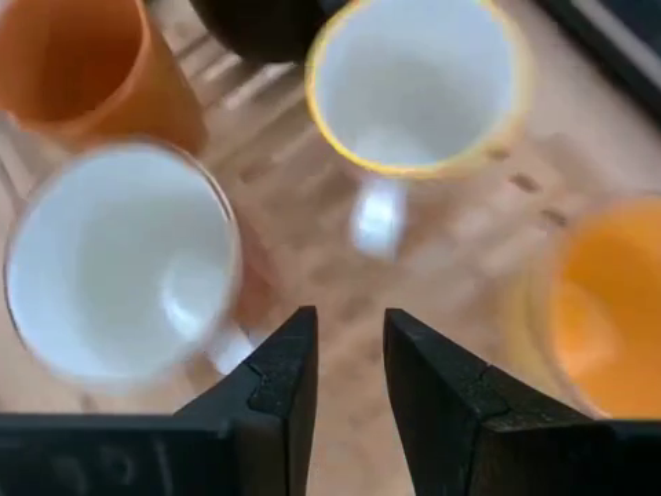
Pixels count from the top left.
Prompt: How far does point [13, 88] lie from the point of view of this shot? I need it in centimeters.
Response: 21.8 centimeters

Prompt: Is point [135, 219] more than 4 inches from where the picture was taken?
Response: yes

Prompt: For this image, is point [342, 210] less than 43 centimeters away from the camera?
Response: yes

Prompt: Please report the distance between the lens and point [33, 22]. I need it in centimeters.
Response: 22.5 centimeters

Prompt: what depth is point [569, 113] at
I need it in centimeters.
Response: 45.1 centimeters

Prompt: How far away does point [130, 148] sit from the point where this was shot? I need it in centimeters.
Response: 17.0 centimeters

